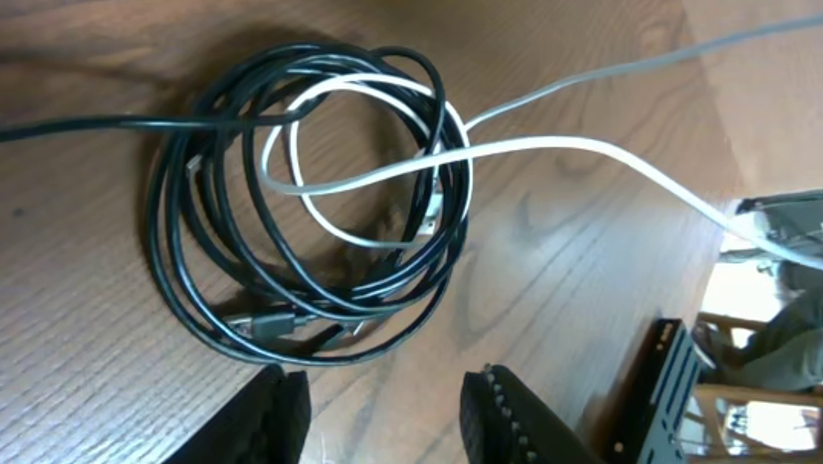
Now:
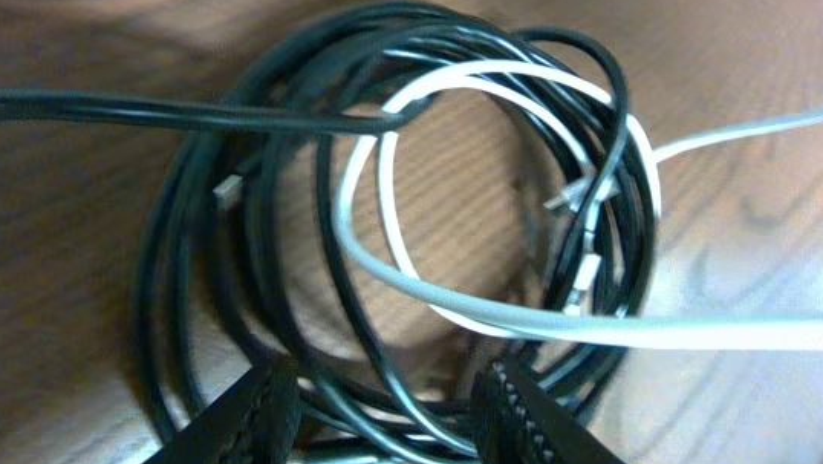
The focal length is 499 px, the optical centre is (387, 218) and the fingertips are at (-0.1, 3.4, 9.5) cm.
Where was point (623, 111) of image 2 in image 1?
[442, 99]
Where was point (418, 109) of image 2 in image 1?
[311, 106]
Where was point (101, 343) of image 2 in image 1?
[131, 254]
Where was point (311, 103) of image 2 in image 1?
[239, 110]
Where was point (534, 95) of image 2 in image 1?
[388, 92]
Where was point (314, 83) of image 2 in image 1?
[242, 97]
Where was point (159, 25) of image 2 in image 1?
[142, 68]
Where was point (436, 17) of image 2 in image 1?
[316, 50]
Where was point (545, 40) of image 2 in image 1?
[394, 55]
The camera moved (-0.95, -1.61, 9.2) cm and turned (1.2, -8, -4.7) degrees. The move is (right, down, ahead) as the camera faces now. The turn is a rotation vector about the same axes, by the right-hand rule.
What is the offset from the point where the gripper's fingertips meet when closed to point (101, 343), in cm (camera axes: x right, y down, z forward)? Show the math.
In image 1: (131, 254)
Lens distortion: small
Corrected for the turn = (131, 254) rotated by (-1.2, 8, 4.7) degrees = (211, 245)
Shift in x = 211 - 101 = 110 px
Pixels from centre = 211 - 387 = -176 px
Depth = (focal length × move right - pixels from centre × move ahead) / shift = (499 × (-0.95) - (-176) × 9.2) / 110 = (-474.05 - (-1619.2)) / 110 = 1145.15 / 110 = 10.4 cm
Right of the camera = (x - centre x) × depth / focal length = (101 - 387) × 10.4 / 499 = -6.0 cm
Down from the camera = (y - centre y) × depth / focal length = (343 - 218) × 10.4 / 499 = 2.6 cm
From the fingertips = (right, down, depth) - fingertips = (-6.0, 2.6, 10.4) - (-0.1, 3.4, 9.5) = (-5.9, -0.8, 0.9) cm
Would closing now pinch that exact spot? no
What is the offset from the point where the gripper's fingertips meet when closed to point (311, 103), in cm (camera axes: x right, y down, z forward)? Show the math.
In image 1: (239, 110)
Lens distortion: small, but the parallax is too slight for a reliable depth
Depth ≈ 12.4 cm
Right of the camera = (x - centre x) × depth / focal length = (311 - 387) × 12.4 / 499 = -1.9 cm
Down from the camera = (y - centre y) × depth / focal length = (103 - 218) × 12.4 / 499 = -2.9 cm
From the fingertips = (right, down, depth) - fingertips = (-1.9, -2.9, 12.4) - (-0.1, 3.4, 9.5) = (-1.8, -6.3, 2.9) cm
Would closing now pinch that exact spot? no
